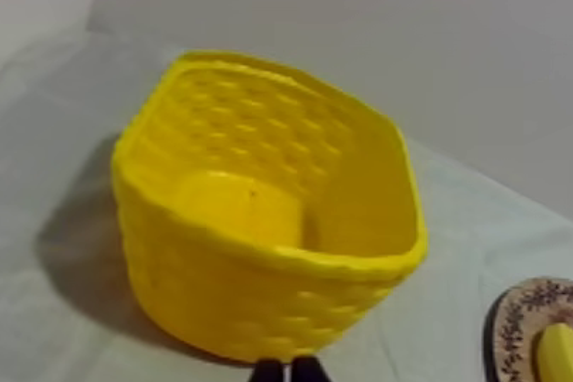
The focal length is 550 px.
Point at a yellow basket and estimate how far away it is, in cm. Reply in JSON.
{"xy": [272, 218], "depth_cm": 46.9}
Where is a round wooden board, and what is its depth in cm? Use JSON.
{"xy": [546, 300], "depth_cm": 49.4}
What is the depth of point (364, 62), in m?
0.639
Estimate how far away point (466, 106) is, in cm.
64.0
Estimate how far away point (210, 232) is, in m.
0.259
